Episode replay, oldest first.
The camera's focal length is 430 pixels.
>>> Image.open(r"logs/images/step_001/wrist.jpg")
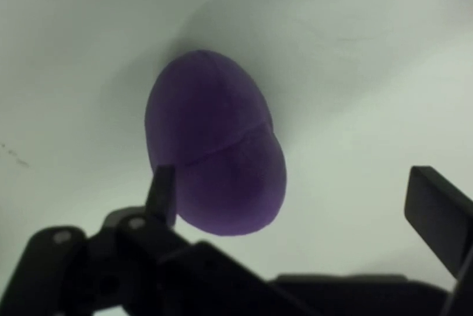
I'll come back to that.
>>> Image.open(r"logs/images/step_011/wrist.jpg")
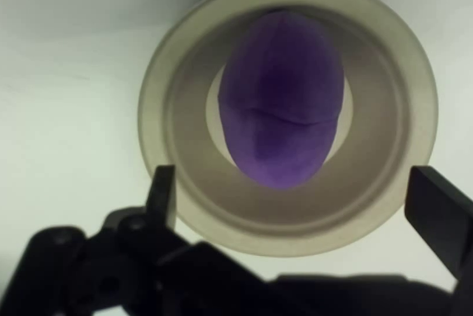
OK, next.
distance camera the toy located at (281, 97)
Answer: About 18.9 centimetres.
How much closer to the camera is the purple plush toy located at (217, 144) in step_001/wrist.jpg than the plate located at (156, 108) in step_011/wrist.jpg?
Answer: 6.6 centimetres.
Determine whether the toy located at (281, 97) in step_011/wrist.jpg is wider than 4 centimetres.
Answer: Yes.
